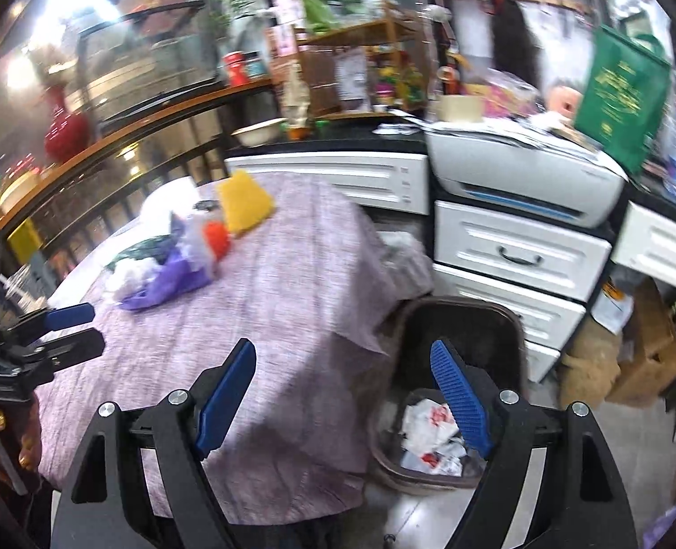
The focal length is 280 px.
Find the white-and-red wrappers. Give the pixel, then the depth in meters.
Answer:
(433, 434), 0.491 meters

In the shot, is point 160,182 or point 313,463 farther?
point 160,182

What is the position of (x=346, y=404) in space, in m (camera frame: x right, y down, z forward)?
(0.008, 0.142, 0.277)

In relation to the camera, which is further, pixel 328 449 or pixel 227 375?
pixel 328 449

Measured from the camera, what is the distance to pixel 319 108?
83.4 centimetres

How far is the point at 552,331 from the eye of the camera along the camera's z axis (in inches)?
21.87

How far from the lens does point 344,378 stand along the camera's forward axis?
27.5 cm

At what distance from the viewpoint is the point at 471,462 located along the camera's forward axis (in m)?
0.42

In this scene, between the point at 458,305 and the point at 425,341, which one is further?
the point at 425,341

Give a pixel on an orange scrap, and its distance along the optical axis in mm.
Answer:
[217,240], 337 mm

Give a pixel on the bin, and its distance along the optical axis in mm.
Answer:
(460, 322), 453 mm

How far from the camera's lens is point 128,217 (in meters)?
1.16

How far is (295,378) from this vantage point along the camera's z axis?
19.7cm

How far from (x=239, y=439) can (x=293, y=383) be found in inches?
2.39

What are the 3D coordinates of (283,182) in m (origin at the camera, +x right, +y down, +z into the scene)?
(-0.116, -0.193, 0.549)

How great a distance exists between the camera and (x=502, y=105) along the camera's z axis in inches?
18.71

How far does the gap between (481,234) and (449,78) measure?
0.52 metres

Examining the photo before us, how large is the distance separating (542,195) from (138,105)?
1.25 metres

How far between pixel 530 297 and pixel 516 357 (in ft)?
1.00

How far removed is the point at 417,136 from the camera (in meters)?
0.57
